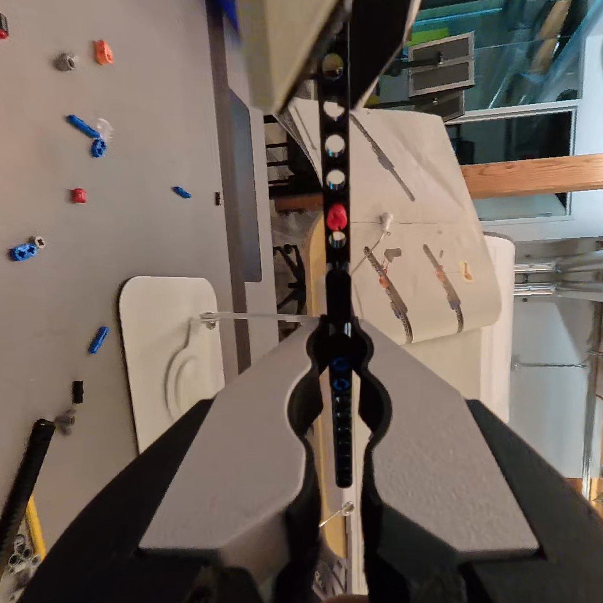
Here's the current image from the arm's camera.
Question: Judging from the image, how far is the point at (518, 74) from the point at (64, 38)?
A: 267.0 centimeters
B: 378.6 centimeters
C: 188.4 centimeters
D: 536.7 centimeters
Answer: D

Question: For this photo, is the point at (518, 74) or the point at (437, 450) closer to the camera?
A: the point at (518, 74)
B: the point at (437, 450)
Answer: B

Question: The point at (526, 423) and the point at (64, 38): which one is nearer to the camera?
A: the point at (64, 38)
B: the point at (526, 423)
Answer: A

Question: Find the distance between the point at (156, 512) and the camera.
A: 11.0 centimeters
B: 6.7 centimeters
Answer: B

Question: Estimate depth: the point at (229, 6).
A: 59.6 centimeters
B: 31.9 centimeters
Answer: A

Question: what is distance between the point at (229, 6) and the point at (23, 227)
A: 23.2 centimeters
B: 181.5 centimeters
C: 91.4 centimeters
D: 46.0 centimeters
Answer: D

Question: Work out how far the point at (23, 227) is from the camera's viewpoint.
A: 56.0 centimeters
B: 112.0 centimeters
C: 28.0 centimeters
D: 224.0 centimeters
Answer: C

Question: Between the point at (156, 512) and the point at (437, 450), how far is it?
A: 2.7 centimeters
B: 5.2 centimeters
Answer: B

